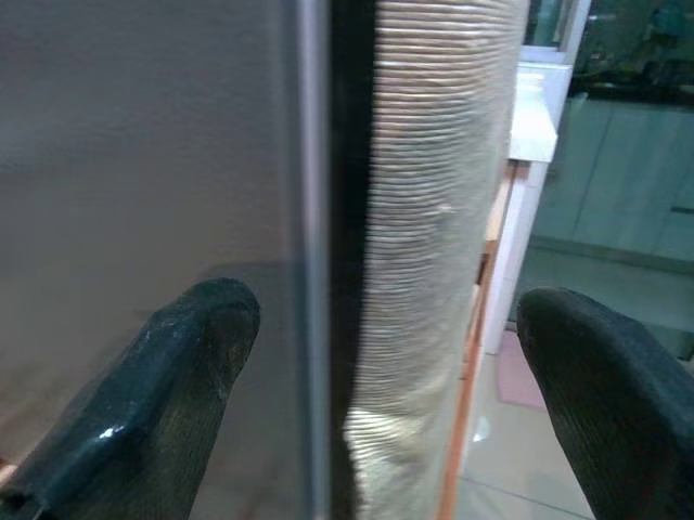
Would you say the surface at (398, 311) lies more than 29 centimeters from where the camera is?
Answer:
no
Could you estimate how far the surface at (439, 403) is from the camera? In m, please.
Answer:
approx. 0.172 meters
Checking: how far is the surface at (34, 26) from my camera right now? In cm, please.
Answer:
approx. 11.1 centimeters
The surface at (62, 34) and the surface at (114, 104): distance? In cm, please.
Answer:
approx. 2.0 centimeters
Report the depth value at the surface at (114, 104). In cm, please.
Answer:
approx. 11.5 centimeters
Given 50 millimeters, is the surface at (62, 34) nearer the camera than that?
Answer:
no
